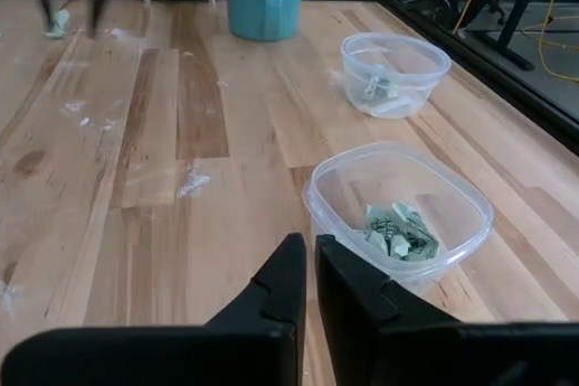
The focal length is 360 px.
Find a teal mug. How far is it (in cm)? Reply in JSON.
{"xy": [265, 3], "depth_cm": 45.1}
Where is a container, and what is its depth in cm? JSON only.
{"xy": [377, 68], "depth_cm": 32.3}
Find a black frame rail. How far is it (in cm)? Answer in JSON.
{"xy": [572, 133], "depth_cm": 34.1}
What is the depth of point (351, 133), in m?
0.337
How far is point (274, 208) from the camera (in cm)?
25.8
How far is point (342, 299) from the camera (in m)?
0.075
